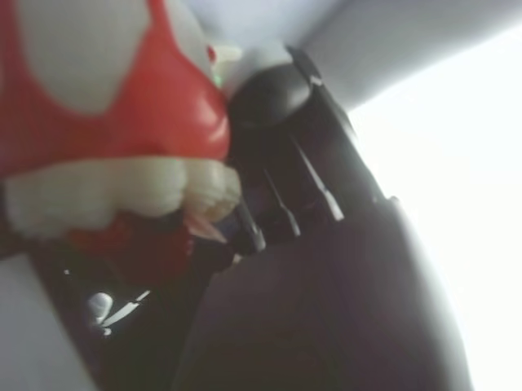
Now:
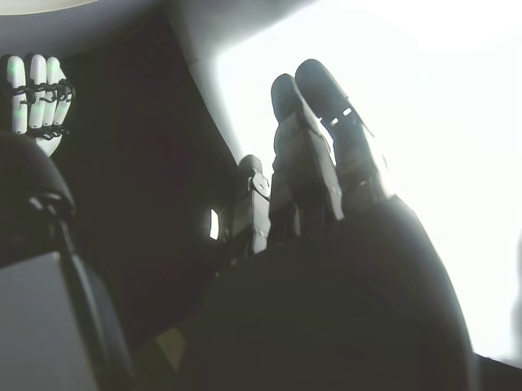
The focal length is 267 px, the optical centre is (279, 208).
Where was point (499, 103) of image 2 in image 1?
out of view
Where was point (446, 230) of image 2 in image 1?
out of view
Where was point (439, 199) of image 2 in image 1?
out of view
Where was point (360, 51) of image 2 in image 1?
[478, 129]
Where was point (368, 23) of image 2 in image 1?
[486, 95]
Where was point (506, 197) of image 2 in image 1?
out of view
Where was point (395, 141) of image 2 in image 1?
out of view
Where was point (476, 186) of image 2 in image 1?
out of view
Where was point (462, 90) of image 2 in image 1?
out of view
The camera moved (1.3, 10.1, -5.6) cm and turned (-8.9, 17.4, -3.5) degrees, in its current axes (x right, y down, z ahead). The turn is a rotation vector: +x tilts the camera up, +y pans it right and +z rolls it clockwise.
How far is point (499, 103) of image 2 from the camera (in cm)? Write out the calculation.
Same point in image 1: out of view, so can't triangulate
Estimated depth ≈ 31.9 cm
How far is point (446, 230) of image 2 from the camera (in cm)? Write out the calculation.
Same point in image 1: out of view, so can't triangulate
Estimated depth ≈ 44.2 cm
